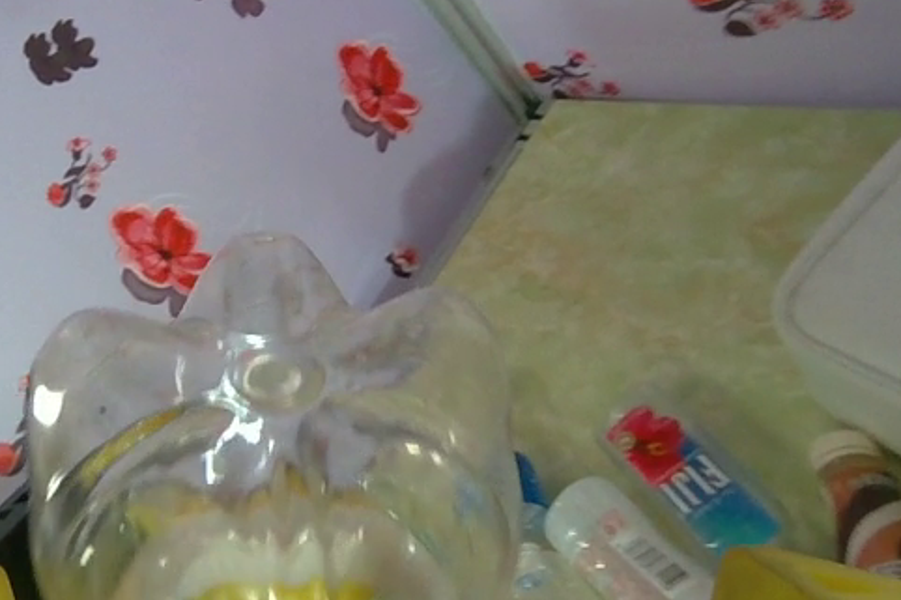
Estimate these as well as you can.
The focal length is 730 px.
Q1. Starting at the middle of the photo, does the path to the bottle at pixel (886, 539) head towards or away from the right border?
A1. towards

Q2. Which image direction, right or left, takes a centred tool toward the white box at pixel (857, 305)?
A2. right

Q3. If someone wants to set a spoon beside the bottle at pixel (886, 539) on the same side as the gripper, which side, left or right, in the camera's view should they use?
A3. left

